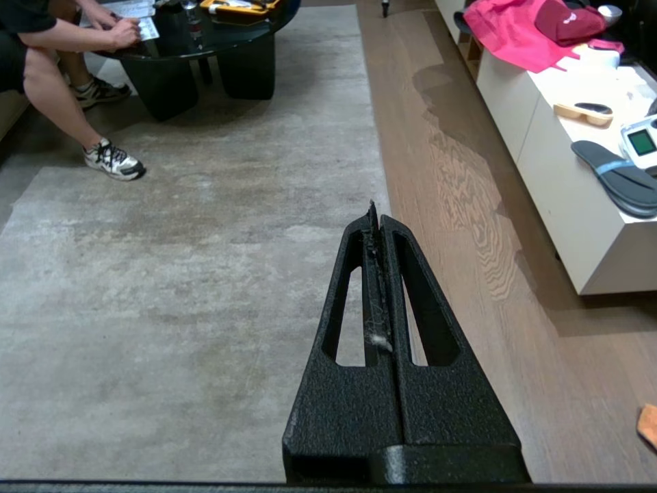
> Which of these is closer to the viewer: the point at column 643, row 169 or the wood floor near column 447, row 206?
the point at column 643, row 169
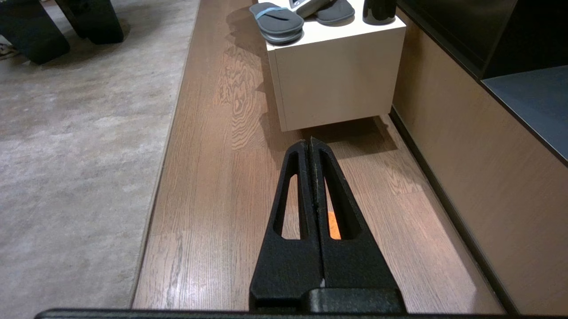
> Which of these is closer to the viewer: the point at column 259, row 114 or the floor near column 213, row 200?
the floor near column 213, row 200
